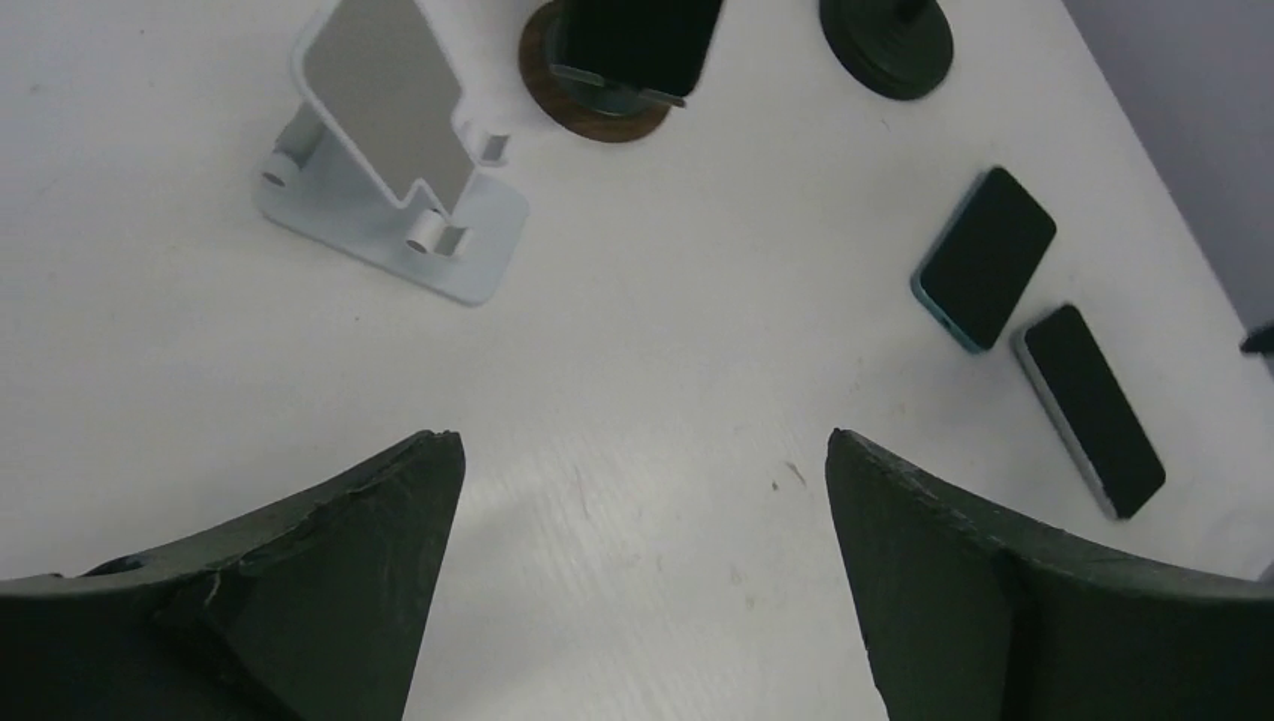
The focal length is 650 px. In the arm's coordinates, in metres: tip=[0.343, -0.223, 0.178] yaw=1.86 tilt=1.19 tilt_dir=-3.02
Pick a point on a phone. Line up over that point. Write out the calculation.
Phone: pixel (975, 271)
Going straight down, the gripper lands at: (507, 498)
Offset right in the image: about 0.301 m
Offset up in the image: about 0.159 m
Image right, in the arm's axes = (cos(yaw), sin(yaw)) = (cos(1.86), sin(1.86)) = (-0.285, 0.958)
Image up, in the arm's axes = (-sin(yaw), cos(yaw)) = (-0.958, -0.285)
Move = offset right * image right + offset up * image up = 0.301 * (-0.285, 0.958) + 0.159 * (-0.958, -0.285) = (-0.238, 0.243) m
Target = tip + move = (0.343, -0.223) + (-0.238, 0.243) = (0.105, 0.020) m
Length of the move = sqrt((-0.238)^2 + 0.243^2) = 0.340 m
Lined up already (within 0.02 m)? 0.340 >= 0.02, so no
